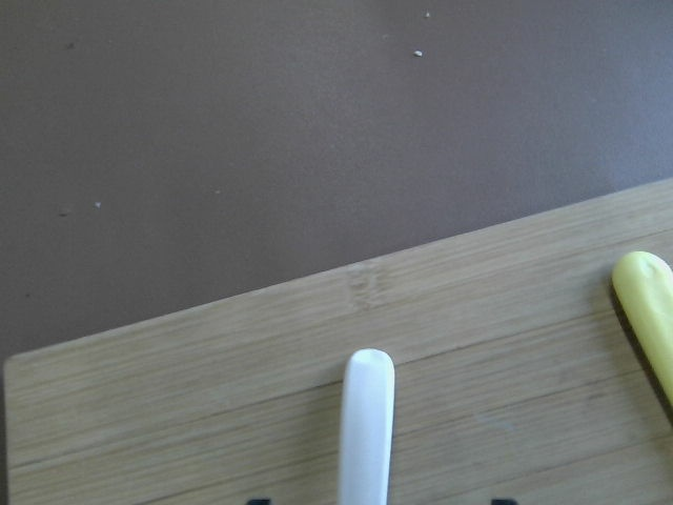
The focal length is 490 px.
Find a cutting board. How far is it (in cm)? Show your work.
Pixel: (206, 404)
Edges: (64, 342), (634, 342)
Apparent span = 634 − 64 = 570 px
Actual span ≈ 21.1 cm
Depth = focal length × actual span / apparent span = 490 × 21.1 / 570 = 18.1 cm
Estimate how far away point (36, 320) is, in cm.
20.8
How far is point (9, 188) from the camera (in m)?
0.230
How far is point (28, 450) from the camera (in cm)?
17.6
